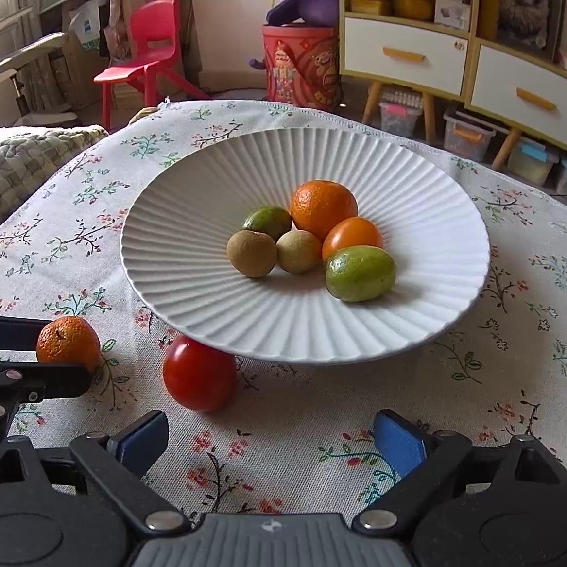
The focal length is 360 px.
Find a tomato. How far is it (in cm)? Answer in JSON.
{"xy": [199, 372], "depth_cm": 15.1}
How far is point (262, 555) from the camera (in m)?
0.049
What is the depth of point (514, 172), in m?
0.868
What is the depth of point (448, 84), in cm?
75.0
